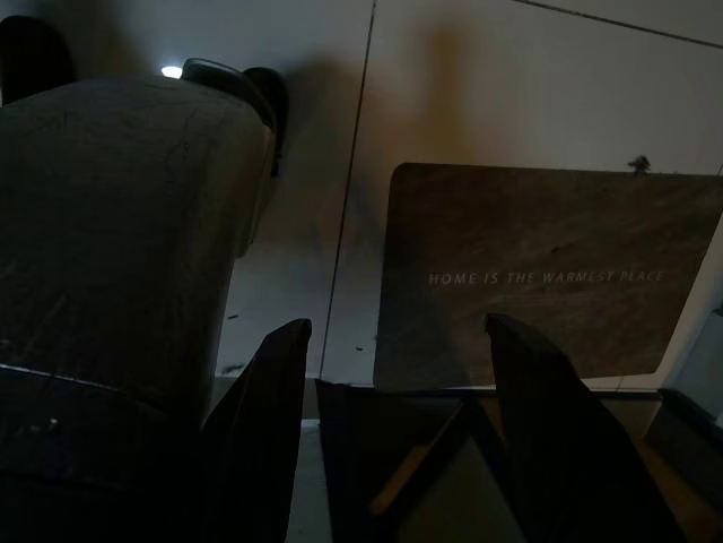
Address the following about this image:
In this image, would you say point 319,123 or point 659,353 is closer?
point 319,123

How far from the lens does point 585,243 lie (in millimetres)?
687

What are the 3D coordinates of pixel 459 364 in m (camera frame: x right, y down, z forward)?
(0.153, 0.161, 0.733)

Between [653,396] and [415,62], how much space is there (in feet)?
2.325

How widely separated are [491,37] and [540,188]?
21.1 centimetres

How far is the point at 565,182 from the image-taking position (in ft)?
2.117

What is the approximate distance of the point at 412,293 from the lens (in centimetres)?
67.7

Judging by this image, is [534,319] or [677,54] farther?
[534,319]

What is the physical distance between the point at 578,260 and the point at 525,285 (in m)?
0.089

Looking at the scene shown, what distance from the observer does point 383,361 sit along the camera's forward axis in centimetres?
71.2

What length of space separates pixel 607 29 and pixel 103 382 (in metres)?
0.684

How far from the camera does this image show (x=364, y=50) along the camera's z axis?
54.3 cm

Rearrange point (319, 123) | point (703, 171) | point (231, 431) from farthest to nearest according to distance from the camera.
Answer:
point (703, 171), point (319, 123), point (231, 431)

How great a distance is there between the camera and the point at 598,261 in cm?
70.2

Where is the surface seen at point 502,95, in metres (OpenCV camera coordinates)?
(0.177, -0.216, 0.586)

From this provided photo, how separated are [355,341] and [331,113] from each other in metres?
0.330

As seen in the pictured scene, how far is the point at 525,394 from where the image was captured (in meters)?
0.089

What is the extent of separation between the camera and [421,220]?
0.637 m

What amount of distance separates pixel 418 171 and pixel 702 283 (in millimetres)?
520

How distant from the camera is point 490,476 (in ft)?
2.125

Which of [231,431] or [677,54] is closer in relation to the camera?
[231,431]

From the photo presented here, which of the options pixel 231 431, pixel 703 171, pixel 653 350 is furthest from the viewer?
pixel 653 350

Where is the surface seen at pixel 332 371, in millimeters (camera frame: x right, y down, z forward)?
(-48, 166, 708)
